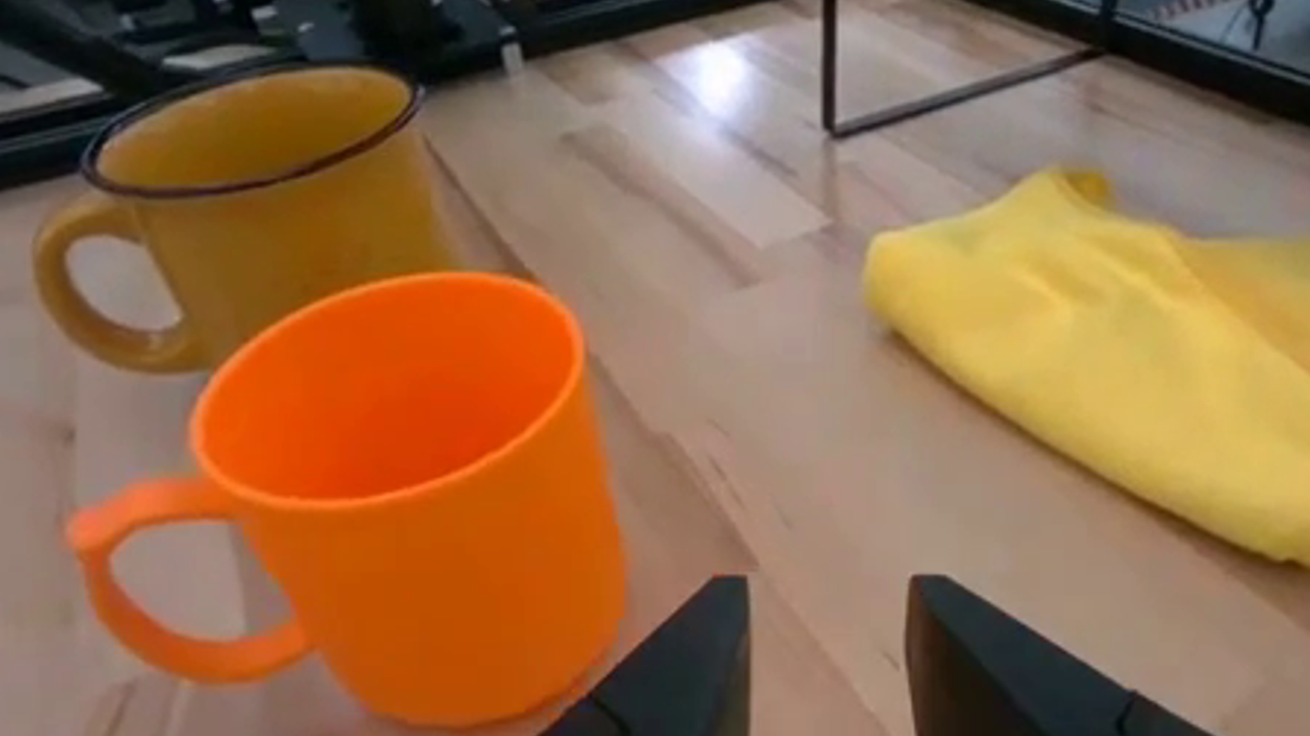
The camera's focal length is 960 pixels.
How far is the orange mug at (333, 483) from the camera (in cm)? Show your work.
Physical span ≈ 9.9 cm
Opposite edges: (301, 312), (376, 709)
Span in the image = √((376 − 301)² + (709 − 312)²) = 404 px
Distance = focal length × physical span ÷ span in the image = 960 × 9.9 ÷ 404 = 23.5 cm
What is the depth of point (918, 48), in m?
0.603
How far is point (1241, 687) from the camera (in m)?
0.243
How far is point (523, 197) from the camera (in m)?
0.475
